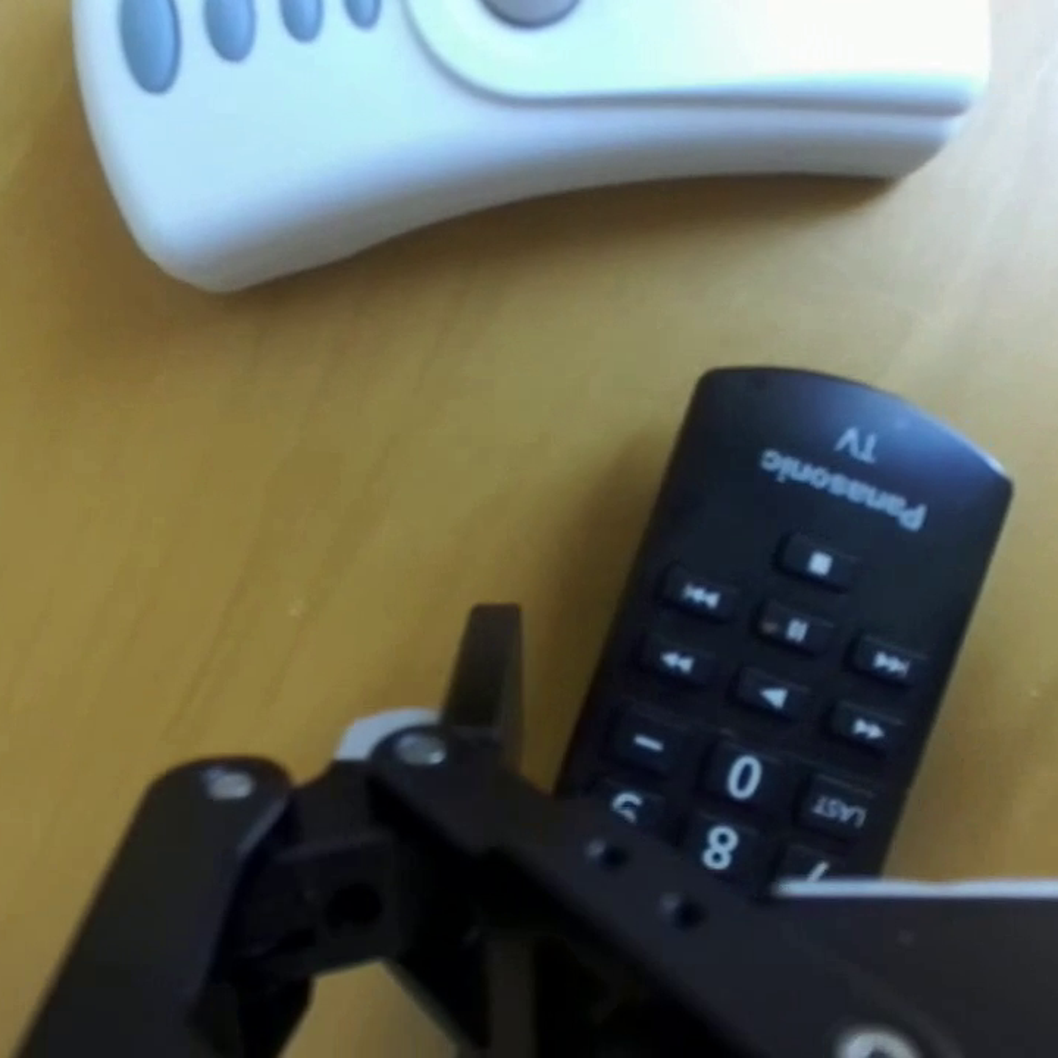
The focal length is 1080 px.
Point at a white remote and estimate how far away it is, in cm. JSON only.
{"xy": [562, 127], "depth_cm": 14.7}
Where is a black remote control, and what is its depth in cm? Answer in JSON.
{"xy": [786, 632], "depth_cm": 15.5}
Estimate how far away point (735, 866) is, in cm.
15.3
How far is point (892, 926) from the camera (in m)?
0.092
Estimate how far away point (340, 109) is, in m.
0.146
